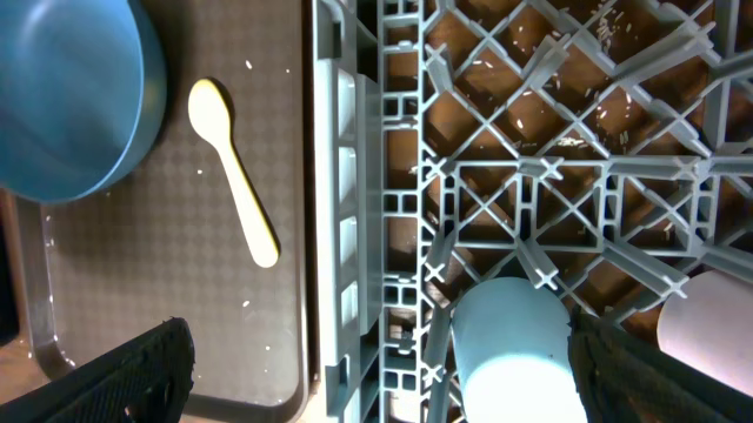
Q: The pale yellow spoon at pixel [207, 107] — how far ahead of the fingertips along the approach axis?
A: roughly 24.0 centimeters
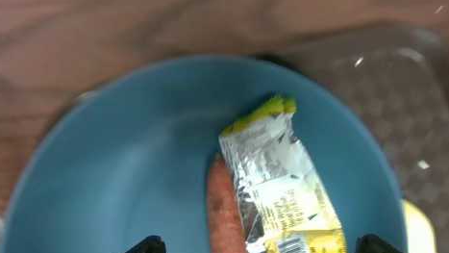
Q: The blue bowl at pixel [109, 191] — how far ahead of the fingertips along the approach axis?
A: roughly 8.7 centimeters
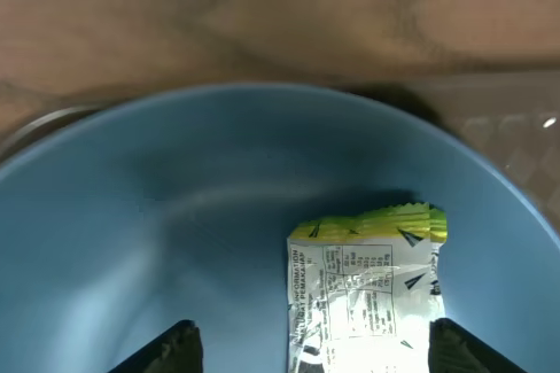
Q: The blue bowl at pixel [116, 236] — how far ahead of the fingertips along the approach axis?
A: roughly 3.3 centimeters
